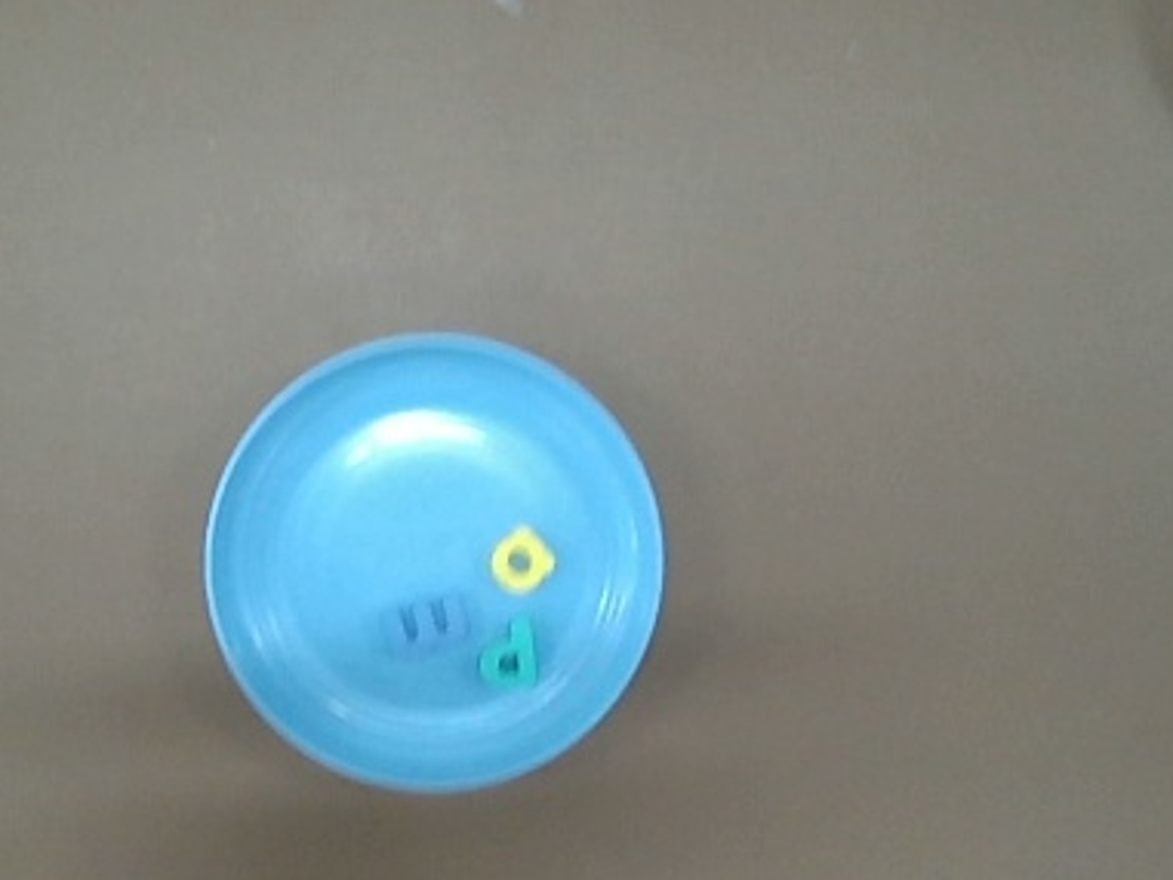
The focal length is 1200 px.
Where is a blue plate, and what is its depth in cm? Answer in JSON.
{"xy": [432, 552], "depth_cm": 53.3}
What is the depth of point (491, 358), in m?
0.509
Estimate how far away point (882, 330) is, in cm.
53.7
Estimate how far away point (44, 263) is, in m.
0.523
